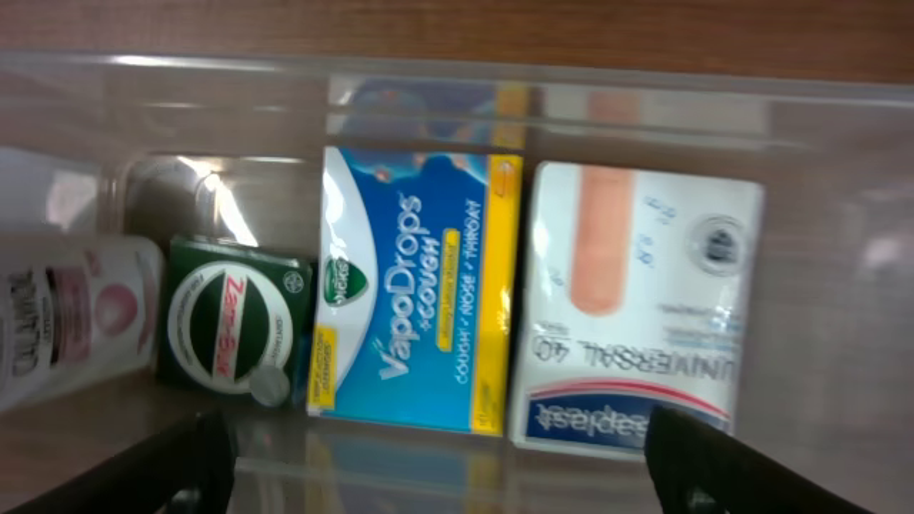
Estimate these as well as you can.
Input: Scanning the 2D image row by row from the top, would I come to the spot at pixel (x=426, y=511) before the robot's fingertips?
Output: no
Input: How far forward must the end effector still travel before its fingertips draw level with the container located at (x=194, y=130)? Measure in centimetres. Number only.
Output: 16.1
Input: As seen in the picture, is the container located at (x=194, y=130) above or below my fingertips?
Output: above
